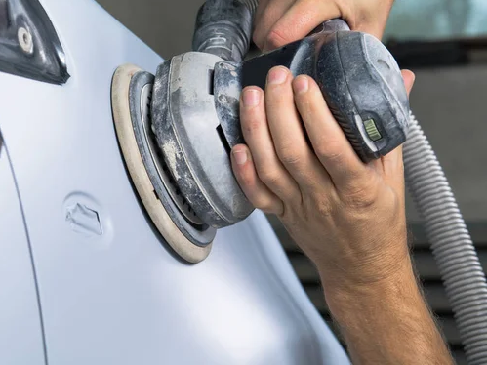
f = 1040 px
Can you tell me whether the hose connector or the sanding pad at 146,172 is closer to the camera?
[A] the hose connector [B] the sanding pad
[B]
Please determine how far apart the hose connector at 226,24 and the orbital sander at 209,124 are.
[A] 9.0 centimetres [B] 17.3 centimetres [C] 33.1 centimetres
[B]
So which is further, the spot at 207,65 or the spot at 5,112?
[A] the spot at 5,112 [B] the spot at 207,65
[B]
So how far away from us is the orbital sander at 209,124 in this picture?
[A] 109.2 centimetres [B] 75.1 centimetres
[B]
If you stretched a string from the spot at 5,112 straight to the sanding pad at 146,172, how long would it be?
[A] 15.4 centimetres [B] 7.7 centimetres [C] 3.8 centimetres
[A]
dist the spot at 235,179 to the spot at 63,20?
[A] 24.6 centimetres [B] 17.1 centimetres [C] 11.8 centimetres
[B]
